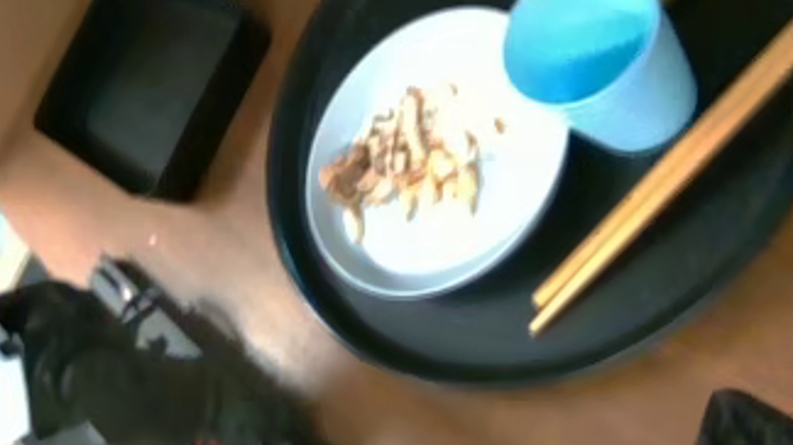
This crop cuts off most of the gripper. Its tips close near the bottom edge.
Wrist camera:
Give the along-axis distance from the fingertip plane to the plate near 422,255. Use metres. 0.325 metres.
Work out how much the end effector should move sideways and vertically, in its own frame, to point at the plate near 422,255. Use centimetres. 6.2 centimetres right, 18.8 centimetres down.
